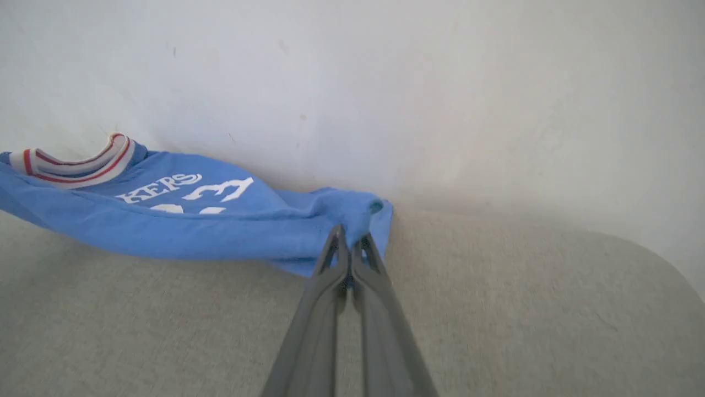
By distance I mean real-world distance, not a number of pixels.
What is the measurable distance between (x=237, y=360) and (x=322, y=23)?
30.8 cm

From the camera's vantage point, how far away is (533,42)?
0.242 meters

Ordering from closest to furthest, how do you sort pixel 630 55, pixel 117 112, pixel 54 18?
1. pixel 630 55
2. pixel 54 18
3. pixel 117 112

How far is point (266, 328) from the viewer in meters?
0.216

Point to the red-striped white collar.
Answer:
(76, 166)

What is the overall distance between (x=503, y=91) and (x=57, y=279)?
48.8 cm

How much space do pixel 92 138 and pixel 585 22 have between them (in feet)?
2.448

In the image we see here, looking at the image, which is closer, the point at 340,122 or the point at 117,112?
the point at 340,122

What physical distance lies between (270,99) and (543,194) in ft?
1.279

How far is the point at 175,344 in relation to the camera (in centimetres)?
20.9

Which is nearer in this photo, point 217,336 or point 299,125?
point 217,336

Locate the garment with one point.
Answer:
(193, 220)

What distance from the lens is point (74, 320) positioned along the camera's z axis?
0.732 ft

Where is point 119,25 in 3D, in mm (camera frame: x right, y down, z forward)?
(-277, -206, 312)

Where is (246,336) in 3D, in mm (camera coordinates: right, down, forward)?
(-82, 109, 212)

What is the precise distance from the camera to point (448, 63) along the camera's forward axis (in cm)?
27.3

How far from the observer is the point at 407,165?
1.262 feet

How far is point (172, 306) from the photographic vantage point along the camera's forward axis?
0.231 metres

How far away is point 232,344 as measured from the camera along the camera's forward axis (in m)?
0.207

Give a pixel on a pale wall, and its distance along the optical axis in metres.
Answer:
[385,82], 0.302 metres
